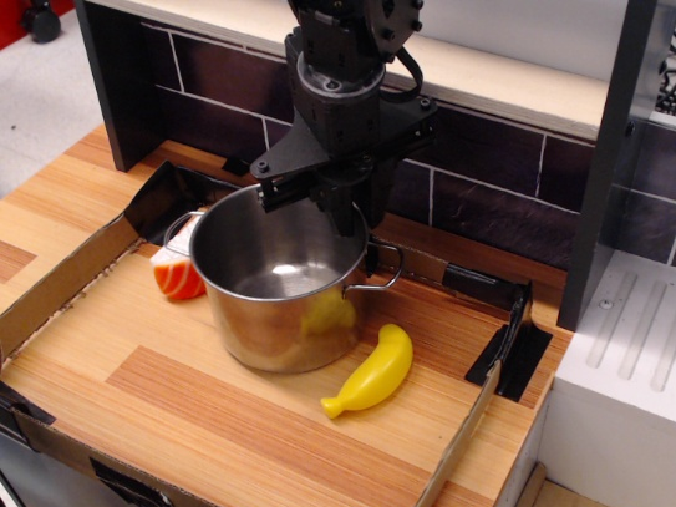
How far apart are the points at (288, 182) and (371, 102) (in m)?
0.064
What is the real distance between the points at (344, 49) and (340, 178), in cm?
9.0
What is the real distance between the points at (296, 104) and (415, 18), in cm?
8.2
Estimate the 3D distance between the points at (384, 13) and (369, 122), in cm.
6.7
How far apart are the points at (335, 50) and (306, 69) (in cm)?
2.4
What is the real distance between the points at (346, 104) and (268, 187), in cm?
6.8
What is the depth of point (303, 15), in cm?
31.5
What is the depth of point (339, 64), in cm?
32.7
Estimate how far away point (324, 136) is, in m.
0.363
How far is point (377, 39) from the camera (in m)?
0.312
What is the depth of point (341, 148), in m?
0.370
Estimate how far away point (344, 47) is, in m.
0.318
